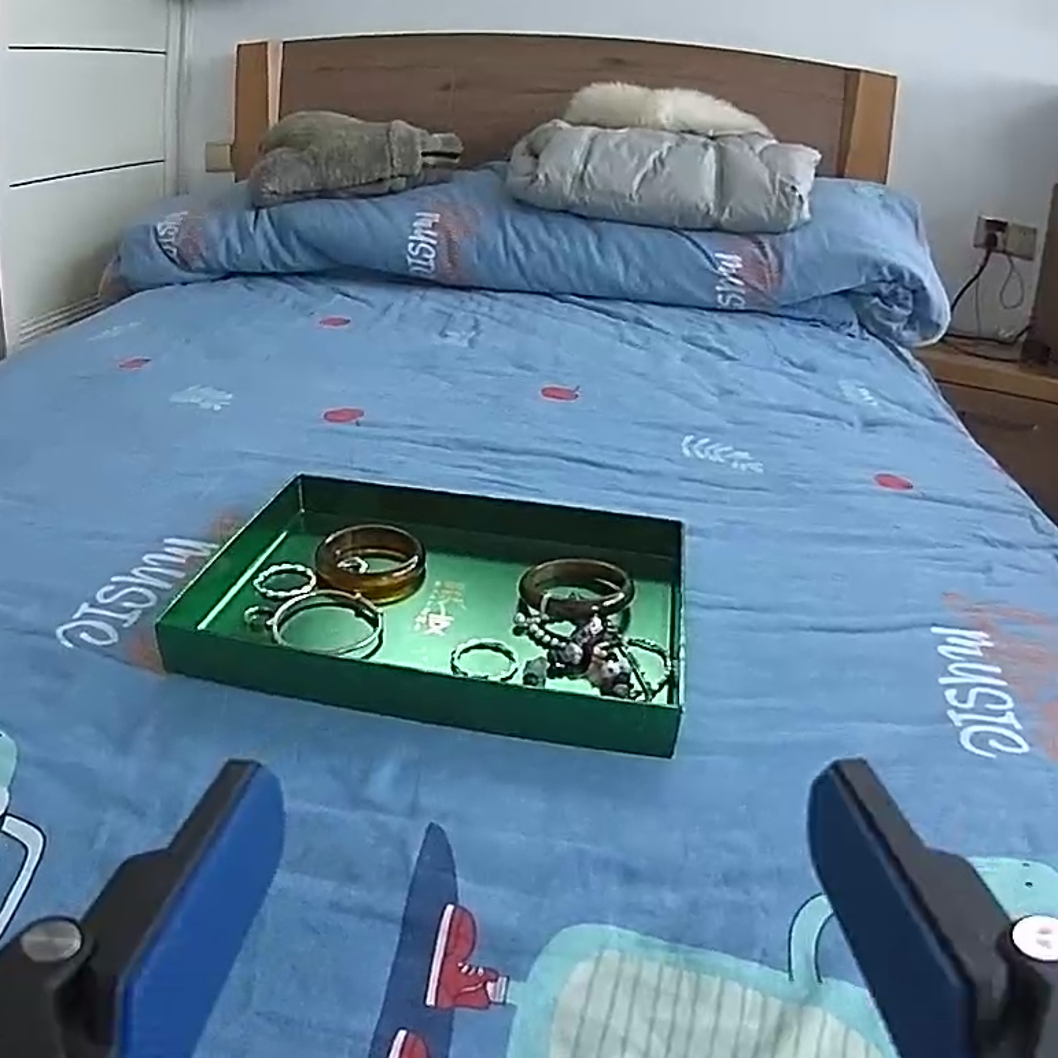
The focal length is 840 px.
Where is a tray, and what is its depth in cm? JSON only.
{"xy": [409, 704], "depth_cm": 43.8}
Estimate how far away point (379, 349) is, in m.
1.092
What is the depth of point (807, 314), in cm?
142.2
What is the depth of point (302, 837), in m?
0.363
